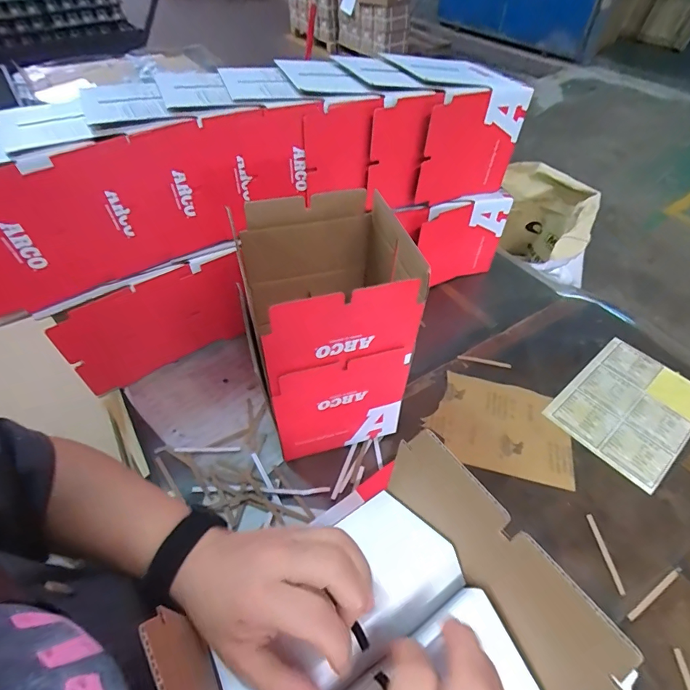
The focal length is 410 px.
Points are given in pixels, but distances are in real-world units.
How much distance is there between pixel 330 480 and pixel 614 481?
16.53 inches

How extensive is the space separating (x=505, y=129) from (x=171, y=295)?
61.7 cm

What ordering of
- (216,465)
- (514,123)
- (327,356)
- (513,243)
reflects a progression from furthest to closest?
(513,243)
(514,123)
(216,465)
(327,356)

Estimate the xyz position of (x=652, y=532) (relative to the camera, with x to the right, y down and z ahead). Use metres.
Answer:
(0.415, 0.253, 0.559)

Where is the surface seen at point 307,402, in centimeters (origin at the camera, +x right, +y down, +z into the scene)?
(-4.6, 7.0, 51.1)

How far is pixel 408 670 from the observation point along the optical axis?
22.2 cm

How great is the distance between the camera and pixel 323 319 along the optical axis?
1.355 ft

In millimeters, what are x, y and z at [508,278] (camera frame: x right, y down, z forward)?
(341, -139, 865)

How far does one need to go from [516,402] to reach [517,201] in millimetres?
852

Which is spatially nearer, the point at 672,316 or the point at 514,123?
the point at 514,123

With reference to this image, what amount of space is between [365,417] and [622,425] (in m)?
0.423

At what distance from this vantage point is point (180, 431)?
65.0 centimetres

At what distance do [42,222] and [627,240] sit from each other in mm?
2517

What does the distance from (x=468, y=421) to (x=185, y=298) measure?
0.497m

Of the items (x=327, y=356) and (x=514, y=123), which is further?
(x=514, y=123)

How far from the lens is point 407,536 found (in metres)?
0.356

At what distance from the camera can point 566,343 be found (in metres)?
0.771

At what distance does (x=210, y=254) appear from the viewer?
0.649 meters

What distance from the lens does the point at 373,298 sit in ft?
1.344

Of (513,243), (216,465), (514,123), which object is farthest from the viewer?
(513,243)

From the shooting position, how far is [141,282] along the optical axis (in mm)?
613

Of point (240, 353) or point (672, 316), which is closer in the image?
point (240, 353)

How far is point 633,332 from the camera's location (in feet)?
2.601
